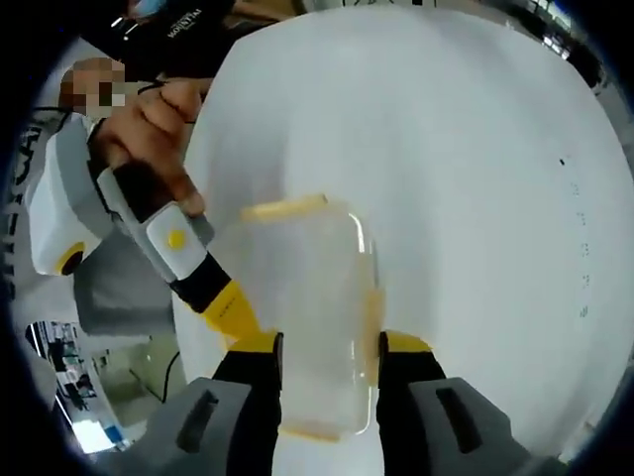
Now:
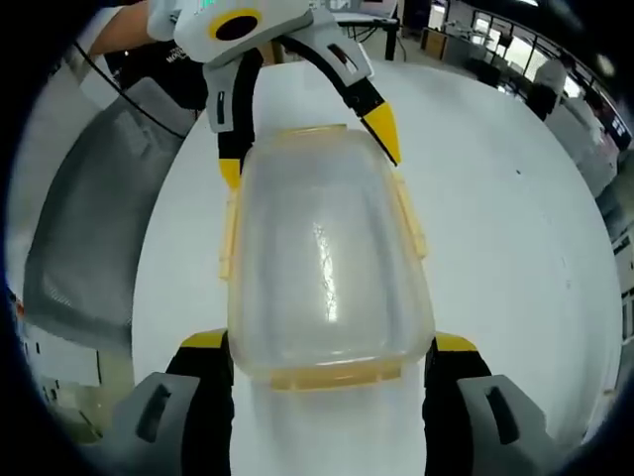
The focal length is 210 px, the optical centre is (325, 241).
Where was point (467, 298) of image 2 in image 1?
[460, 316]
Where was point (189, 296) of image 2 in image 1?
hidden
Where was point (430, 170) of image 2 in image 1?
[452, 157]
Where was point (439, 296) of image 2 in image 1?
[431, 310]
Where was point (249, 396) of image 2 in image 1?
hidden
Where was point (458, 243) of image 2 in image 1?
[466, 255]
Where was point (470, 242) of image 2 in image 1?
[481, 254]
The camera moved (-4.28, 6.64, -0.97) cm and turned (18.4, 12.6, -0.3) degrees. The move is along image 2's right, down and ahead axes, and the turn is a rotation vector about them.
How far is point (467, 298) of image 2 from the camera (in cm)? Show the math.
Same point in image 1: (460, 316)
Lens distortion: too large to triangulate
Estimated depth: about 16.1 cm
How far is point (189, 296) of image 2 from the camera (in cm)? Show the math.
Same point in image 1: hidden, so can't triangulate
Estimated depth: about 17.4 cm
